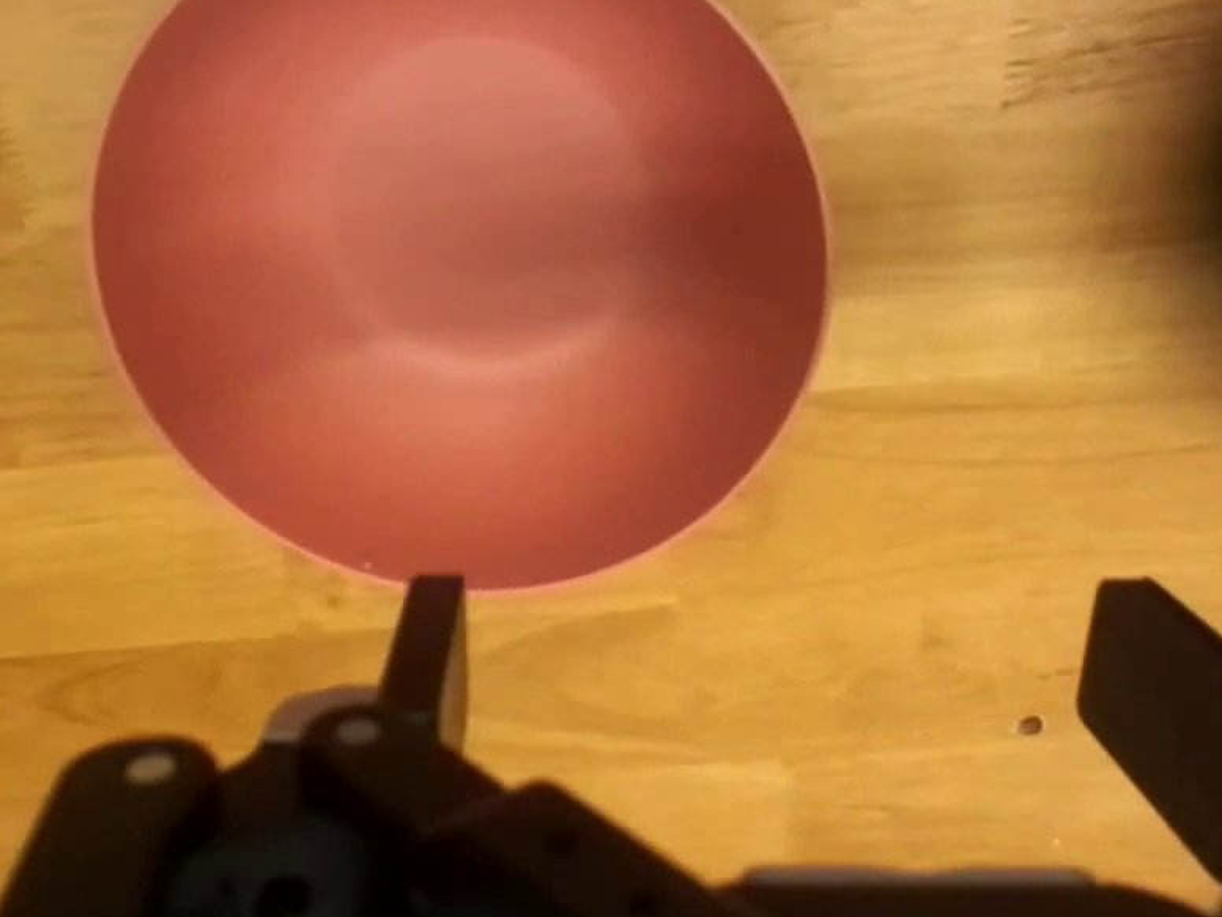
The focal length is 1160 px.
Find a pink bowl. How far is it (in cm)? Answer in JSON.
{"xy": [460, 216], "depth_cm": 32.2}
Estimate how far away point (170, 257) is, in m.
0.29
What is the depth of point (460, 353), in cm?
34.3
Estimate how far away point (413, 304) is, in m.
0.34
